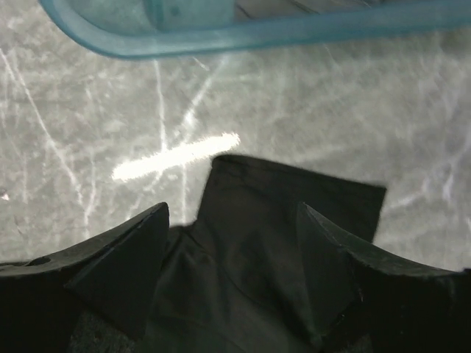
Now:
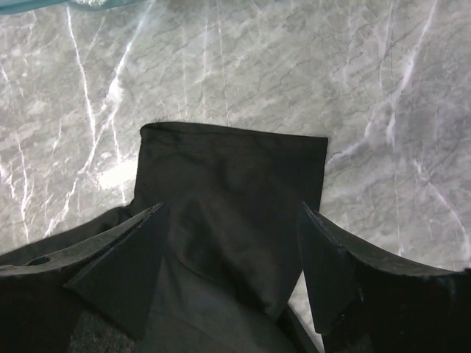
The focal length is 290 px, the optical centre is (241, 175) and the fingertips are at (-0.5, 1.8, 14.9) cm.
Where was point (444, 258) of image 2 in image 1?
out of view
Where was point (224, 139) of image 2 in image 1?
[289, 177]
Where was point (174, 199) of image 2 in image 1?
[235, 227]
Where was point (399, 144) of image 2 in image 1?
[454, 202]
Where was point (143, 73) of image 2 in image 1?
[218, 107]
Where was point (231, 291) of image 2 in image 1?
[279, 317]
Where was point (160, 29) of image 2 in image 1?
[240, 70]
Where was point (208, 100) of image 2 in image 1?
[277, 140]
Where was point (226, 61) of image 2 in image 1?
[299, 106]
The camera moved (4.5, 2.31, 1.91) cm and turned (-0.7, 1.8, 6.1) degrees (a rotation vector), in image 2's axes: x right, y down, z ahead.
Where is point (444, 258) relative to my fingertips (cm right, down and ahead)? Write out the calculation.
Match in image 1: out of view, so can't triangulate
Estimated depth ~ 21.5 cm
Right of the camera ~ 15.2 cm
Down from the camera ~ 6.3 cm
From the fingertips = (right, down, depth) - fingertips = (15.2, 6.3, 21.5) - (-0.5, 1.8, 14.9) = (15.7, 4.5, 6.6) cm
Between the fingers? no
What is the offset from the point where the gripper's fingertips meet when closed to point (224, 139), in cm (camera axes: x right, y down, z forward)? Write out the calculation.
Match in image 1: (289, 177)
Lens distortion: small
Without the rotation = (289, 177) rotated by (0.7, -1.8, -6.1) degrees = (279, 169)
Parallax in x = 279 - 224 = 55 px
Pixels from centre = 279 - 241 = 38 px
Depth = (focal length * move right - pixels from centre * move ahead) / parallax = (290 * 4.5 - 38 * 1.91) / 55 = (1305 - 72.58) / 55 = 1232.42 / 55 = 22.4 cm
Right of the camera = (x - centre x) * depth / focal length = (224 - 241) * 22.4 / 290 = -1.3 cm
Down from the camera = (y - centre y) * depth / focal length = (139 - 175) * 22.4 / 290 = -2.8 cm
From the fingertips = (right, down, depth) - fingertips = (-1.3, -2.8, 22.4) - (-0.5, 1.8, 14.9) = (-0.8, -4.6, 7.5) cm
Between the fingers? no
